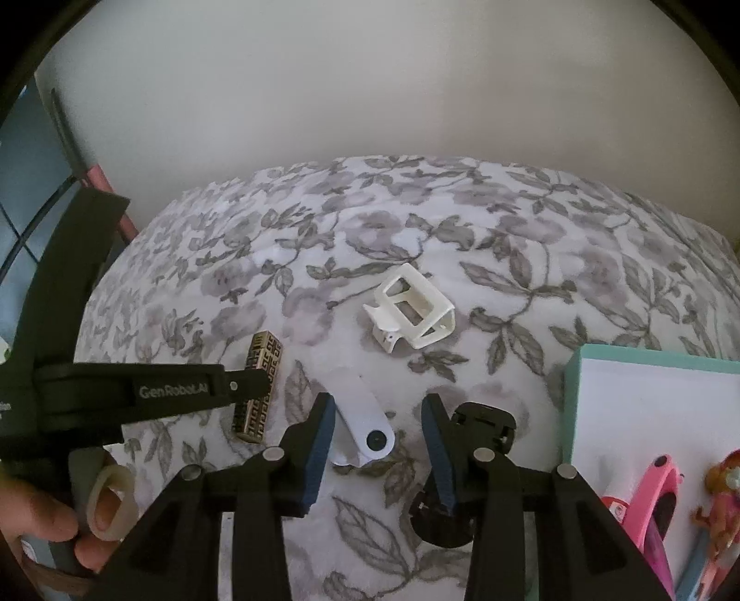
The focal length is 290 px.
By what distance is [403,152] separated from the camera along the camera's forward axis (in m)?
0.402

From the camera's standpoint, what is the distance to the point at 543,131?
11.01 inches

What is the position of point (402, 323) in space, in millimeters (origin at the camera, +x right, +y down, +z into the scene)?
(17, -2, 174)

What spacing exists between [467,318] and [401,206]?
0.159m

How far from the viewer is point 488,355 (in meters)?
0.172

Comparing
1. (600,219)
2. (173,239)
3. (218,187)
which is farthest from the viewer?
(218,187)

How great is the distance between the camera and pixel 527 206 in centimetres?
24.8

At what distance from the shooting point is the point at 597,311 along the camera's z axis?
0.166 m

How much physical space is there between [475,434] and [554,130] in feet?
1.357

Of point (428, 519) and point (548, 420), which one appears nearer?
point (428, 519)

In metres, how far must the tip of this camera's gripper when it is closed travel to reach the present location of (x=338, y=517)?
0.075

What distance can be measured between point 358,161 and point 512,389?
0.389 meters

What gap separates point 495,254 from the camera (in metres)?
0.212

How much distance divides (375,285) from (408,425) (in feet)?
0.372

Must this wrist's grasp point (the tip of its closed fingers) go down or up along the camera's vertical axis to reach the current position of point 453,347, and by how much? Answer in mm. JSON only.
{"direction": "up", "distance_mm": 22}

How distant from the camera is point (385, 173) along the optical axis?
343 mm

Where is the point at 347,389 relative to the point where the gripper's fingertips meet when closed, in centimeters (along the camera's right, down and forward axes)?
(-1.4, -0.7, 0.1)

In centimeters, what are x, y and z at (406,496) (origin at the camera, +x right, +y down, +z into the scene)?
(1.7, 9.3, 13.5)

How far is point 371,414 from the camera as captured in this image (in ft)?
0.402

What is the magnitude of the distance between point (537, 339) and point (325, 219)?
24.6 centimetres

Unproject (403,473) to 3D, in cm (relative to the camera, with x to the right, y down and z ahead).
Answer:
(1.6, 8.2, 14.3)

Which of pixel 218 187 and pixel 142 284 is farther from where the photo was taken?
pixel 218 187

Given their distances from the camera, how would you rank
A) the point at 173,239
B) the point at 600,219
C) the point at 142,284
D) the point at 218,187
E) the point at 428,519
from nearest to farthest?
1. the point at 428,519
2. the point at 600,219
3. the point at 142,284
4. the point at 173,239
5. the point at 218,187

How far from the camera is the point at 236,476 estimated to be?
0.069m

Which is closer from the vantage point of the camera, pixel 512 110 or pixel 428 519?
pixel 428 519

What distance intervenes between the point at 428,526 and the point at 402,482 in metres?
0.037

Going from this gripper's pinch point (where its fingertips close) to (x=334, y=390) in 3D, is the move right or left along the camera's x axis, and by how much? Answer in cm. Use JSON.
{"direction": "left", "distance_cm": 2.0}
